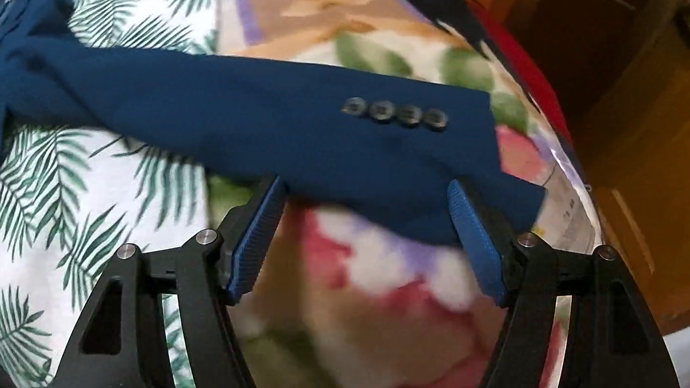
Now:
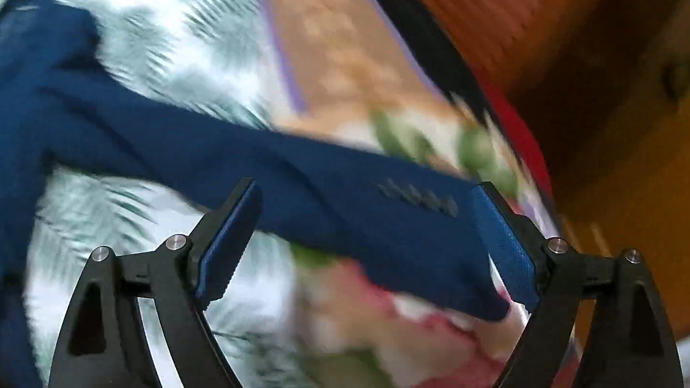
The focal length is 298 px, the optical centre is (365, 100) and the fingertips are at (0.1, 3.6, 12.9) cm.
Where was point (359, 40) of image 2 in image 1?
out of view
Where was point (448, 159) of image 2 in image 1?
[433, 78]
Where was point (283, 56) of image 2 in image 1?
out of view
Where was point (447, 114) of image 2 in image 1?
[430, 35]
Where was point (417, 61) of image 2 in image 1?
out of view
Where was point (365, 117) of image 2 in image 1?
[330, 40]
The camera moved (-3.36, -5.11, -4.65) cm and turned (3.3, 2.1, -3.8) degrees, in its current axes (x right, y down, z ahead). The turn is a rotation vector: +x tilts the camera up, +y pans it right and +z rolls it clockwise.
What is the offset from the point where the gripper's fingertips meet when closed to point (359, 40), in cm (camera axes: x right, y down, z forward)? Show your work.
In image 1: out of view, so can't triangulate
Depth by eye ≈ 34.2 cm
Right of the camera ≈ -0.8 cm
Down from the camera ≈ -7.0 cm
From the fingertips = (right, down, depth) - fingertips = (-0.8, -7.0, 34.2) - (0.1, 3.6, 12.9) = (-0.9, -10.6, 21.3) cm
Between the fingers? no
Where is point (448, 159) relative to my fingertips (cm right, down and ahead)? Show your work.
In image 1: (433, 78)
Lens distortion: small
Without the rotation = (433, 78) rotated by (-3.3, -2.1, 3.8) degrees = (422, 99)
Parallax in y = 99 - 159 = -60 px
Pixels from centre = 99 - 100 = -1 px
Depth = (focal length · move down - pixels from centre · move ahead) / parallax = (298 · (-5.11) - (-1) · (-4.65)) / (-60) = (-1522.78 - 4.65) / (-60) = -1527.43 / (-60) = 25.5 cm
Right of the camera ≈ 7.5 cm
Down from the camera ≈ 5.2 cm
From the fingertips = (right, down, depth) - fingertips = (7.5, 5.2, 25.5) - (0.1, 3.6, 12.9) = (7.4, 1.6, 12.6) cm
Between the fingers? no
